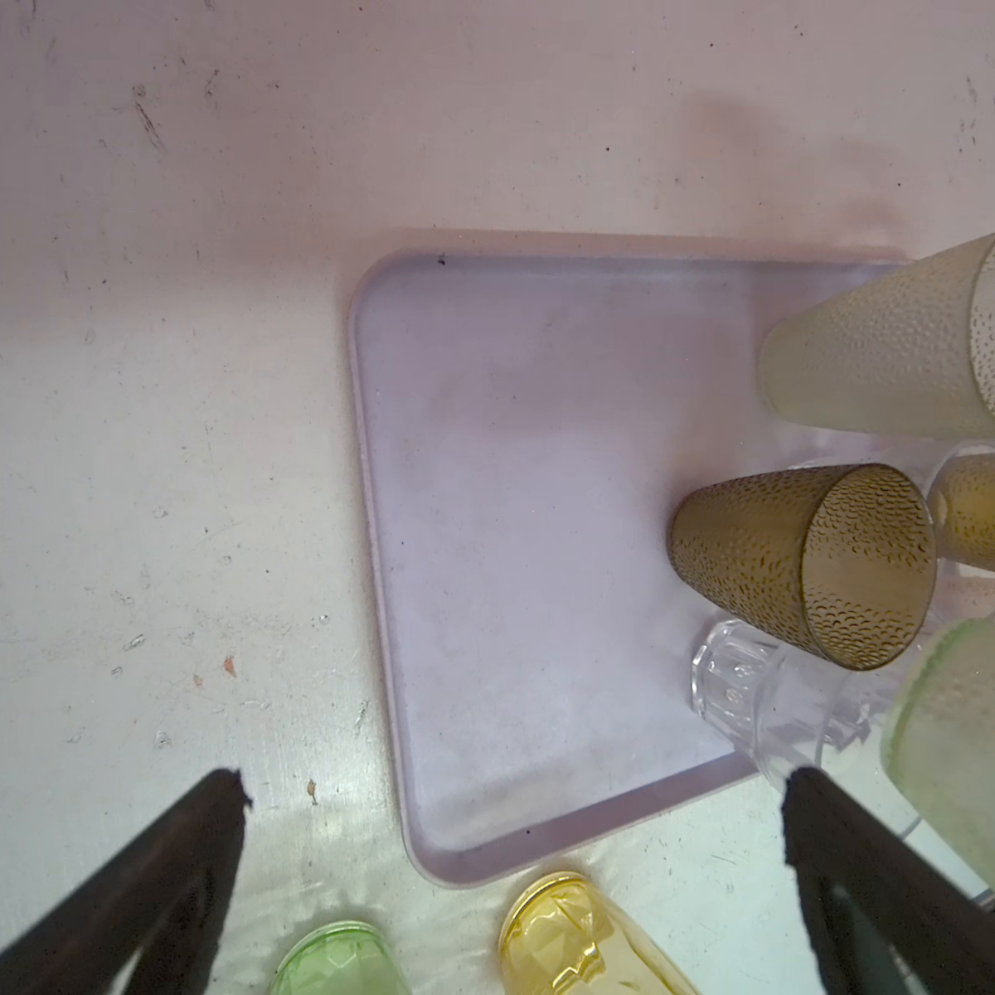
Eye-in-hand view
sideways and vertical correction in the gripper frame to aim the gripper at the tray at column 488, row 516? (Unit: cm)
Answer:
1.0 centimetres left, 4.0 centimetres down
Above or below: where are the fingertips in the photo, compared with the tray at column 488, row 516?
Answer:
Below
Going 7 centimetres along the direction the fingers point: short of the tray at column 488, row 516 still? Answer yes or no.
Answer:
Yes
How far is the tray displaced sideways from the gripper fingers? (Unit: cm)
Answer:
1.0 centimetres left
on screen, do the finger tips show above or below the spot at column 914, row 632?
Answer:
Below
